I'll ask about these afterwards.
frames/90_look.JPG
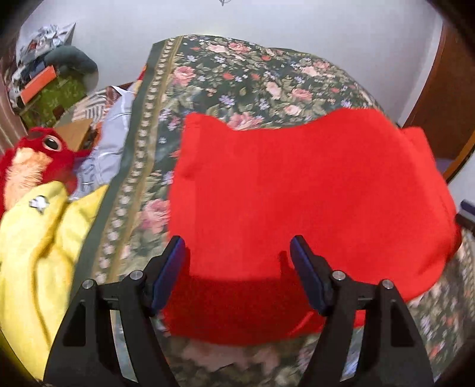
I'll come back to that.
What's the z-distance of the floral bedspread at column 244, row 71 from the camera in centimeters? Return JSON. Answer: {"result_cm": 33.3}
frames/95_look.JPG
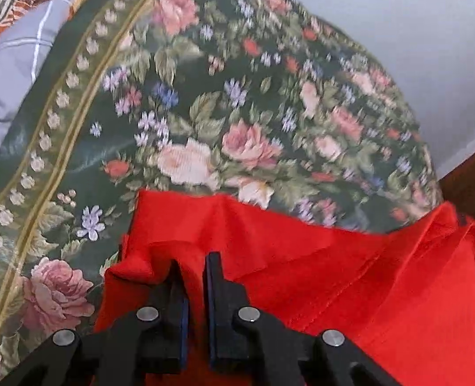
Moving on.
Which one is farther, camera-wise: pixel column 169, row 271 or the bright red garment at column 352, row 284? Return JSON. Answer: {"result": "bright red garment at column 352, row 284"}
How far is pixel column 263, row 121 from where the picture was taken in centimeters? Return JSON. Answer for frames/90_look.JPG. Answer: {"result_cm": 31.3}
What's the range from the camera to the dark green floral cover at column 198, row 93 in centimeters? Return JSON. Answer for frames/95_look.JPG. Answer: {"result_cm": 23.9}
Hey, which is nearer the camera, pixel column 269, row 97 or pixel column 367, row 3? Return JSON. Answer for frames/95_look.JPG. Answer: {"result": "pixel column 269, row 97"}
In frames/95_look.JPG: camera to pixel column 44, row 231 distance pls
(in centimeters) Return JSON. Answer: {"result_cm": 14.7}
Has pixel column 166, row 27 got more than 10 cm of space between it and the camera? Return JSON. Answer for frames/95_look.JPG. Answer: {"result": true}
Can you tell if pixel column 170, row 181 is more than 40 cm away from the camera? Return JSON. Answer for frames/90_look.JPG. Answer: {"result": false}
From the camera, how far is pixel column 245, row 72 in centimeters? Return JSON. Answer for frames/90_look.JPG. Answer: {"result_cm": 33.3}
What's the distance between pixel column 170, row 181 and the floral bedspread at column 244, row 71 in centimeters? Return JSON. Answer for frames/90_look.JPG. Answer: {"result_cm": 28.6}
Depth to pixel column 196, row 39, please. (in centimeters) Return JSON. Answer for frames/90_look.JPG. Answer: {"result_cm": 33.5}
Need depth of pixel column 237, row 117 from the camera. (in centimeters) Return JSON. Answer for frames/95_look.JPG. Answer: {"result_cm": 26.6}
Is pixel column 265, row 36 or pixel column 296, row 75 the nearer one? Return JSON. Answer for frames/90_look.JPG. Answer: {"result": "pixel column 296, row 75"}
